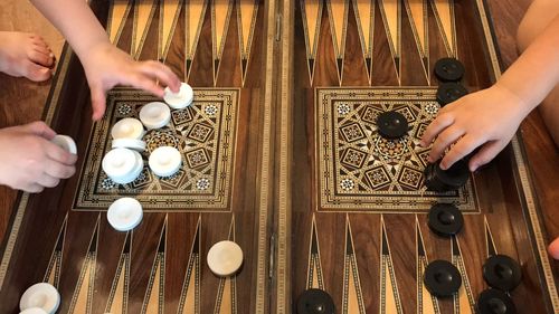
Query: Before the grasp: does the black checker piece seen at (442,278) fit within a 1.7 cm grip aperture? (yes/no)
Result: no
